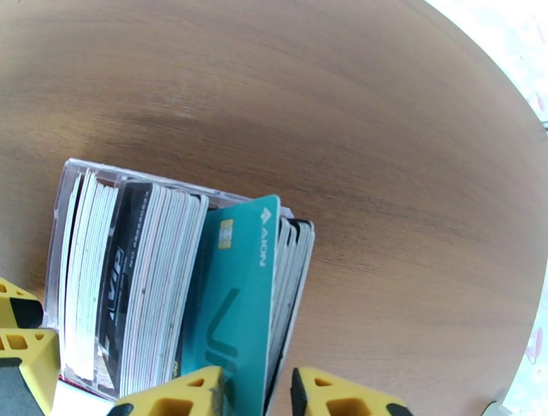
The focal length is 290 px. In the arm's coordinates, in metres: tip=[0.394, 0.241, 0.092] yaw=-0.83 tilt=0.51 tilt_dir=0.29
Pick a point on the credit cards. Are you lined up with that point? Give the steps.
Credit cards: at (158, 273)
Where the gripper would land: (277, 368)
Gap right in the image ~ -0.038 m
Gap up in the image ~ 0.033 m
Image right, in the arm's axes = (cos(yaw), sin(yaw)) = (cos(-0.83), sin(-0.83)) = (0.675, -0.738)
Image up, in the arm's axes = (-sin(yaw), cos(yaw)) = (0.738, 0.675)
Move = gap right * image right + gap up * image up = -0.038 * (0.675, -0.738) + 0.033 * (0.738, 0.675) = (-0.001, 0.050) m
New position = tip + move = (0.394, 0.241) + (-0.001, 0.050) = (0.393, 0.291) m
Distance to move = sqrt((-0.001)**2 + 0.050**2) = 0.050 m
Lined up (within 0.02 m)? 0.050 >= 0.02, so no
